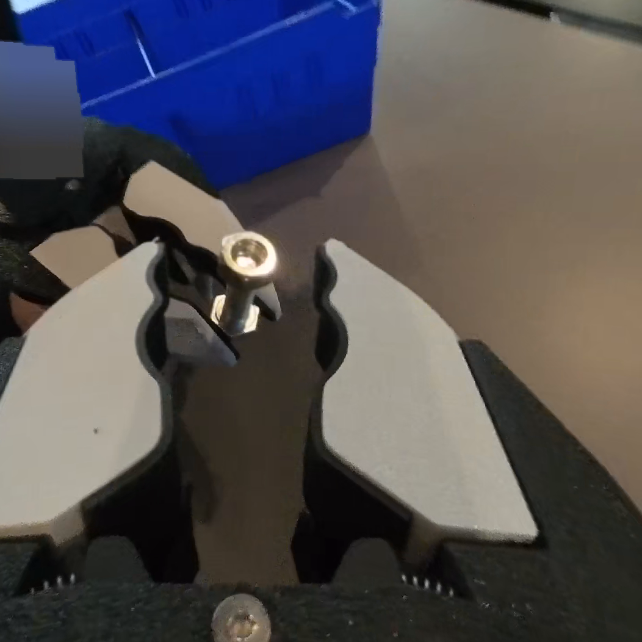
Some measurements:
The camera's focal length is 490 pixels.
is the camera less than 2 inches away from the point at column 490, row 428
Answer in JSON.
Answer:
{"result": false}
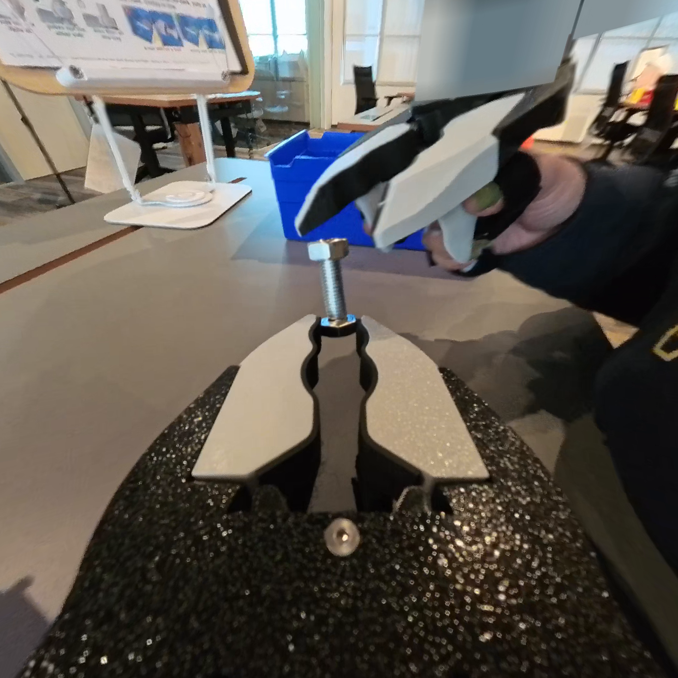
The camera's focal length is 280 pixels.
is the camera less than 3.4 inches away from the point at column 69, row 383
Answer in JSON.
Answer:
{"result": false}
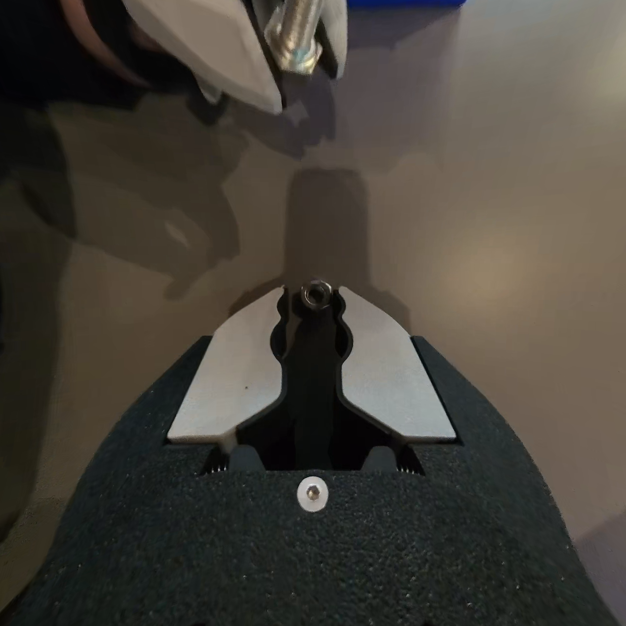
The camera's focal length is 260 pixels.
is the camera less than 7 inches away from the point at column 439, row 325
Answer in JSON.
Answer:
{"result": true}
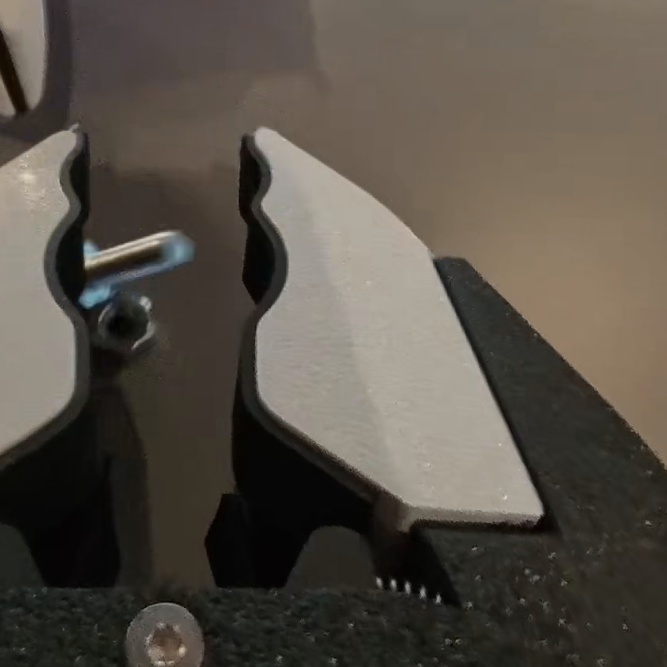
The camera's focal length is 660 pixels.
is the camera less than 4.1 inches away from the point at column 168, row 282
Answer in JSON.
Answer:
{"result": false}
